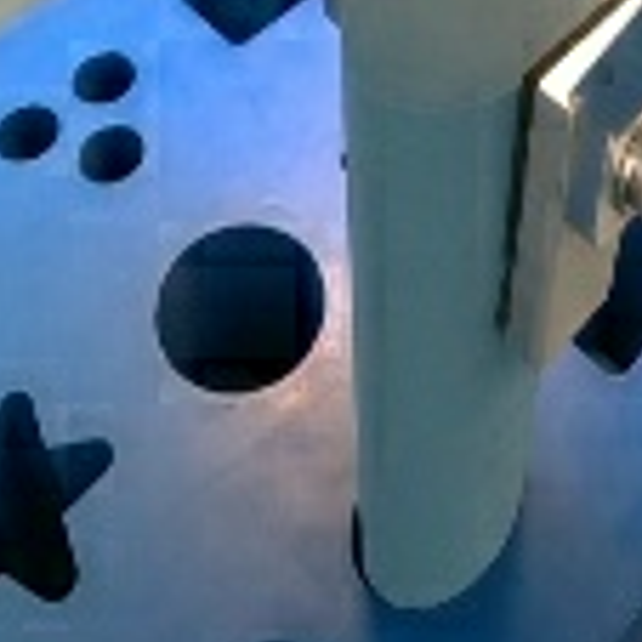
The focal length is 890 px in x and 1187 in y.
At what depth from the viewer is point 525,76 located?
11.5 centimetres

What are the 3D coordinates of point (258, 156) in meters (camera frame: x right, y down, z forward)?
(-0.017, -0.035, 0.258)

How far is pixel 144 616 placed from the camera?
0.620 feet

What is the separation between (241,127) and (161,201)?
30 millimetres

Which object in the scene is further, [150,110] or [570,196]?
[150,110]

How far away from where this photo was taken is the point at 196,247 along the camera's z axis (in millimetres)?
243

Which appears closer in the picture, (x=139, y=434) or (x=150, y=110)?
(x=139, y=434)

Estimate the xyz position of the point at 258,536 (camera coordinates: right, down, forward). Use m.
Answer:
(-0.013, 0.036, 0.197)

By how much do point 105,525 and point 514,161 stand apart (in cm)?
12.0

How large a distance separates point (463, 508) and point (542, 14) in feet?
0.240

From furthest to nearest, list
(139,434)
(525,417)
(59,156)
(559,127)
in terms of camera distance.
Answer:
(59,156) → (139,434) → (525,417) → (559,127)

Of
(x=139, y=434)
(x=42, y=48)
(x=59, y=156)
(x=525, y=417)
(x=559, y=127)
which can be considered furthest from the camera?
(x=42, y=48)

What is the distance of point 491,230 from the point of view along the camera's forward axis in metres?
0.125

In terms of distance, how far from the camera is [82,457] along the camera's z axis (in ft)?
0.703

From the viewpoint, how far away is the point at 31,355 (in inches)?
8.89

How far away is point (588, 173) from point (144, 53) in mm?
197

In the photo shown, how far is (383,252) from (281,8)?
0.202 metres

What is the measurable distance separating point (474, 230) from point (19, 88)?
19.2cm

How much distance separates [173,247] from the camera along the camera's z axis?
24.1 centimetres

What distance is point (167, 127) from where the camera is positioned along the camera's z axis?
26.5 centimetres

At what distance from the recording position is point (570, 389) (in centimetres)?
21.2

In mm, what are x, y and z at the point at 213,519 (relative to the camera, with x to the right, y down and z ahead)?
(-24, 33, 200)

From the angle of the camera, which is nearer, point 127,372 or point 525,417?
point 525,417
